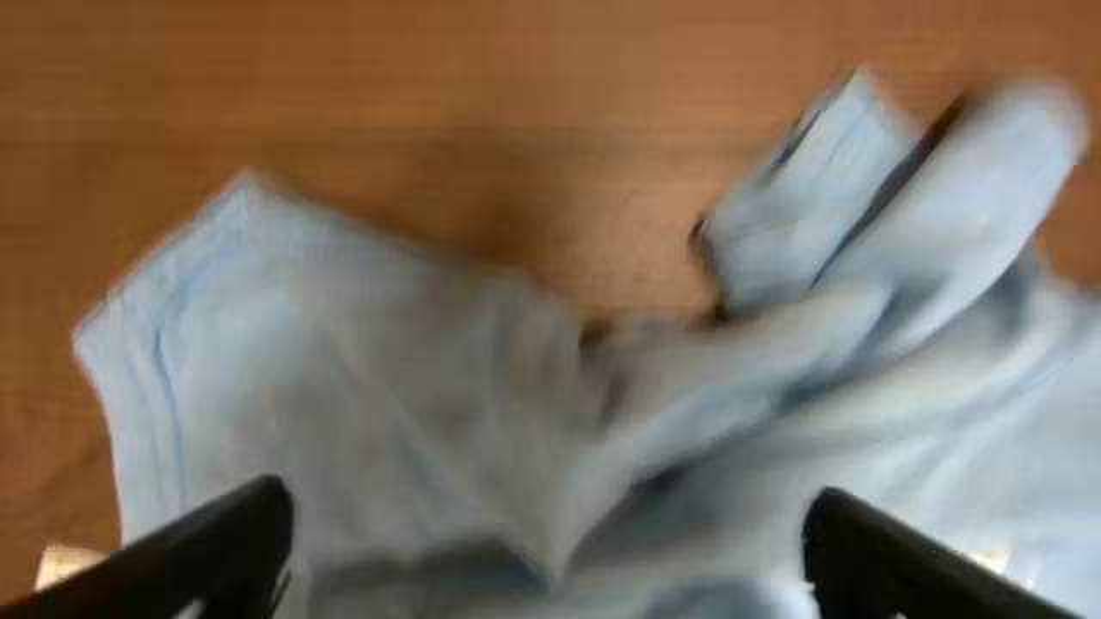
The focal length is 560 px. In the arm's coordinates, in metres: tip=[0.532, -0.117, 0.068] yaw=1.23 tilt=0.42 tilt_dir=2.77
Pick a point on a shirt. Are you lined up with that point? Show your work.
Shirt: at (430, 379)
Going straight down, the gripper lands at: (544, 416)
Error right in the picture: about -0.033 m
Error up in the picture: about 0.010 m
Picture right, in the arm's axes = (cos(yaw), sin(yaw)) = (cos(1.23), sin(1.23)) = (0.334, 0.942)
Picture up, in the arm's axes = (-sin(yaw), cos(yaw)) = (-0.942, 0.334)
Move = error right * picture right + error up * picture up = -0.033 * (0.334, 0.942) + 0.010 * (-0.942, 0.334) = (-0.020, -0.028) m
Target = tip + move = (0.532, -0.117) + (-0.020, -0.028) = (0.512, -0.145) m
Length of the move = sqrt((-0.020)^2 + (-0.028)^2) = 0.034 m
Lined up (within 0.02 m)? 0.034 >= 0.02, so no
